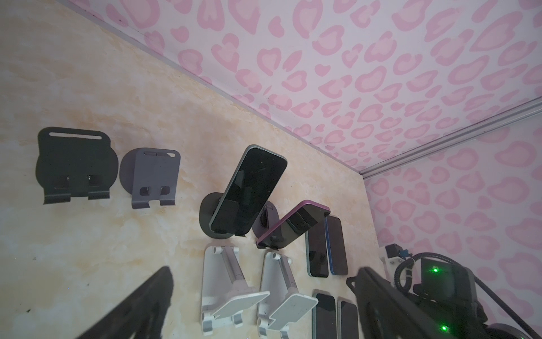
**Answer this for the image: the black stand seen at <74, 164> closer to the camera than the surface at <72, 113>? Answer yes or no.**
Yes.

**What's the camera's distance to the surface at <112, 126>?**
0.309 m.

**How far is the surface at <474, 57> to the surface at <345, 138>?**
0.335 m.

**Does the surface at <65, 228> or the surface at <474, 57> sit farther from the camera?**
The surface at <474, 57>.

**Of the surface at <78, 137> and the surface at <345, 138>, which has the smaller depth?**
The surface at <78, 137>.

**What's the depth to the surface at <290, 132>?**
0.637 m.

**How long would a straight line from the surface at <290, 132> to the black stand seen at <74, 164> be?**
0.529 m.

